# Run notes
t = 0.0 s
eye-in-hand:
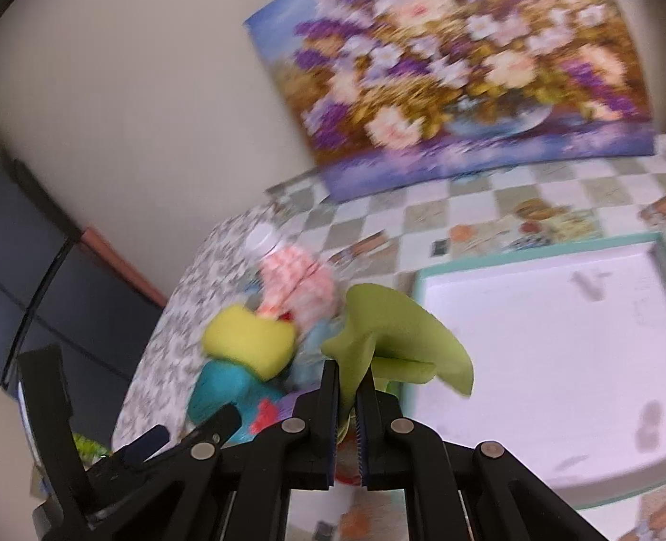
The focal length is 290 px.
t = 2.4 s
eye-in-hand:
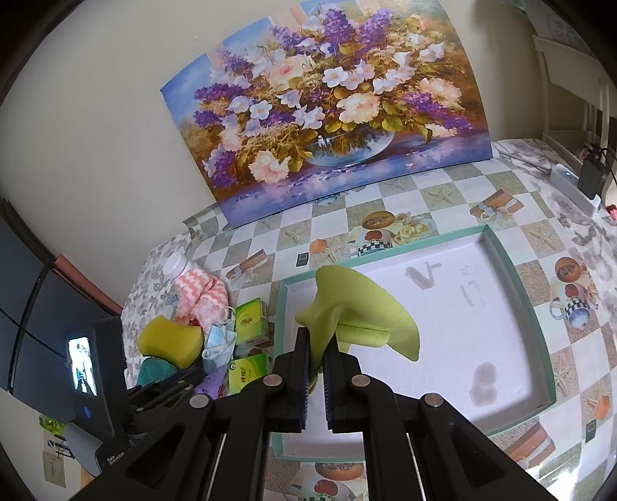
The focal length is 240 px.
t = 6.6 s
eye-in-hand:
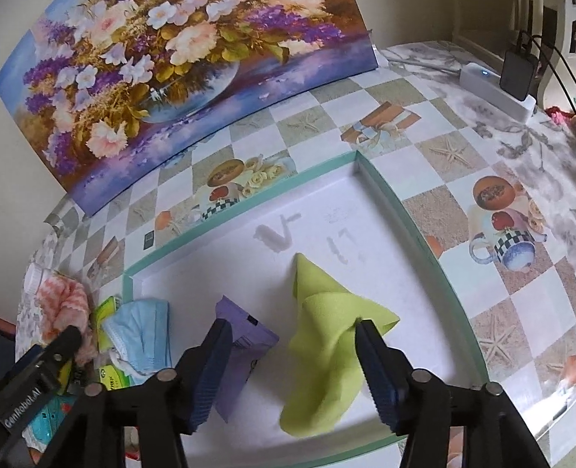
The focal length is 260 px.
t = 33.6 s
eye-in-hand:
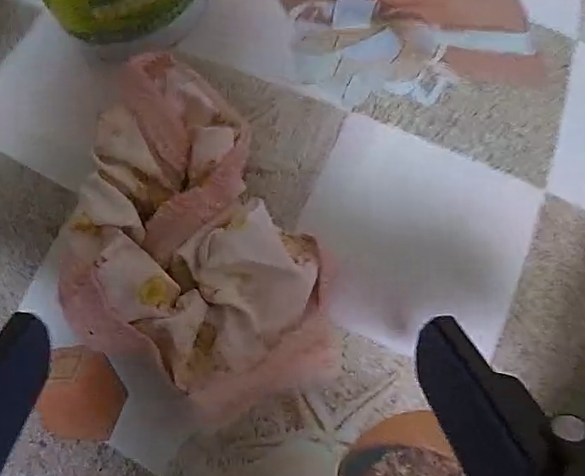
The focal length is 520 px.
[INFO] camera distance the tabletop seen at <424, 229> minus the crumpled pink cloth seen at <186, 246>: 0.021 m
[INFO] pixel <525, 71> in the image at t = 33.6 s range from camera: 0.158 m
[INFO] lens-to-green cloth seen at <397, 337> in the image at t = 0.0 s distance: 0.111 m
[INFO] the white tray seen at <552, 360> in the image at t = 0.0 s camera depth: 0.189 m
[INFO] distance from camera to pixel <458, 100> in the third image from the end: 0.277 m
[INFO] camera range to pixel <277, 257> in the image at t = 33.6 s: 0.128 m
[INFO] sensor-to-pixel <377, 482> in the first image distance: 0.061 m
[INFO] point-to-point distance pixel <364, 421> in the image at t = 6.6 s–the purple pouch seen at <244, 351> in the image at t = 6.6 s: 0.106 m
